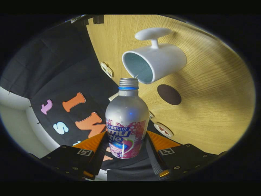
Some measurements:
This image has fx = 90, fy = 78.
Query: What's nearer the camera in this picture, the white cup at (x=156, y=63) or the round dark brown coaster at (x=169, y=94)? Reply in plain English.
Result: Measured from the camera, the closer of the white cup at (x=156, y=63) and the round dark brown coaster at (x=169, y=94) is the white cup.
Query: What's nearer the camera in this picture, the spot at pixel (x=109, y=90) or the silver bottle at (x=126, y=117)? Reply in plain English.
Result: Measured from the camera, the closer of the spot at pixel (x=109, y=90) and the silver bottle at (x=126, y=117) is the silver bottle at (x=126, y=117).
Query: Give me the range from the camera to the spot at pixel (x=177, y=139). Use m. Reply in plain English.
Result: Looking through the camera, the spot at pixel (x=177, y=139) is about 0.449 metres away.
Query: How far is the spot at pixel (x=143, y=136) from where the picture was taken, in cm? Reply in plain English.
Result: The z-distance from the camera to the spot at pixel (x=143, y=136) is 11.7 centimetres.
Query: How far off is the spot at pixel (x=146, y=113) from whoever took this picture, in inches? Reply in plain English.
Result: Along the camera's viewing axis, the spot at pixel (x=146, y=113) is 4.3 inches out.
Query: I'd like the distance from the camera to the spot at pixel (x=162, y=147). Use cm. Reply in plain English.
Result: The spot at pixel (x=162, y=147) is at a depth of 8.1 centimetres.
